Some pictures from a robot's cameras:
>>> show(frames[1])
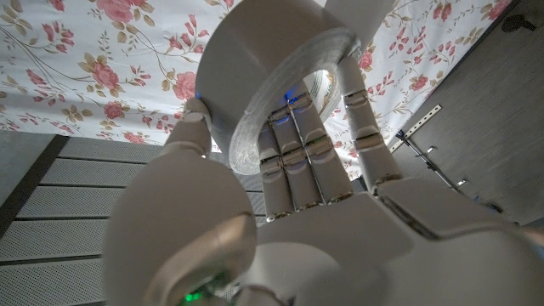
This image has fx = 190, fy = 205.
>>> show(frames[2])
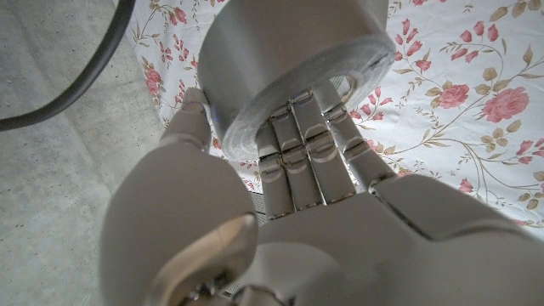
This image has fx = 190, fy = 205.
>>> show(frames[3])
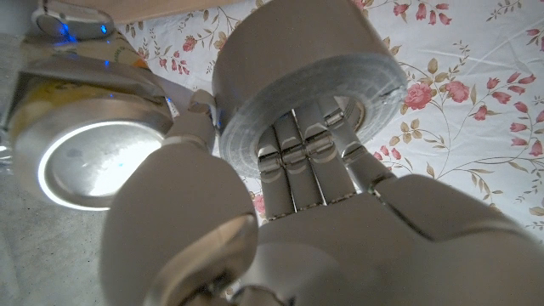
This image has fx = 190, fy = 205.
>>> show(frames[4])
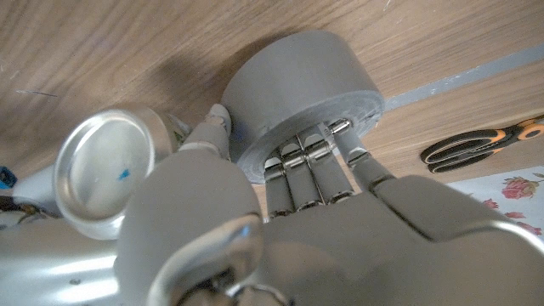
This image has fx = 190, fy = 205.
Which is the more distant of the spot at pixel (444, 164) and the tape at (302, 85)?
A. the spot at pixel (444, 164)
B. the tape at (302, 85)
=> A
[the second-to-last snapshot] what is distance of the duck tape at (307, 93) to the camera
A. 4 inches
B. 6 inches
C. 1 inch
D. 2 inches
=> A
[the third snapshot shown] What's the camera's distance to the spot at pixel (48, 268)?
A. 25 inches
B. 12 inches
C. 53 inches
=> A
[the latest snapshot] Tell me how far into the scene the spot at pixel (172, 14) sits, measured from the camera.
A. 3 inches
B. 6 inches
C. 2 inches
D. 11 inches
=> B
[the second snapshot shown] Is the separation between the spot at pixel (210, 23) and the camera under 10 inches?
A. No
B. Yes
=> A
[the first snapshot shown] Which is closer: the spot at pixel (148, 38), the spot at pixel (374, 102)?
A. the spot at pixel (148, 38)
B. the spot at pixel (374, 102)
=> A
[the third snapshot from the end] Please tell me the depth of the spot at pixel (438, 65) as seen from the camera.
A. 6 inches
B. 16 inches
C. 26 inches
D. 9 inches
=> B
